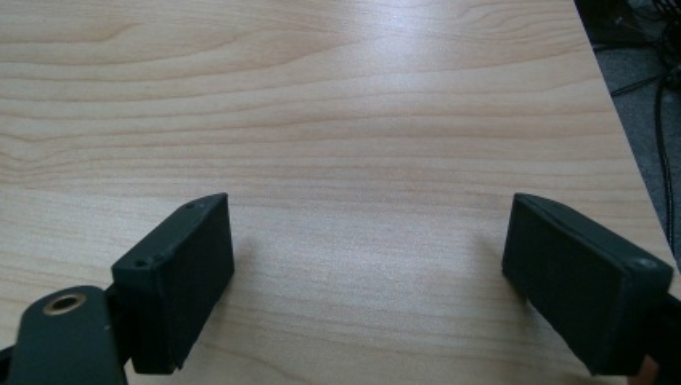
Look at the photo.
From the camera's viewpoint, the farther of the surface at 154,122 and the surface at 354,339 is the surface at 154,122.
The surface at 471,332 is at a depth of nine centimetres.
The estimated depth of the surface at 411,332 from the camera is nine centimetres.
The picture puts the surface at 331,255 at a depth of eleven centimetres.
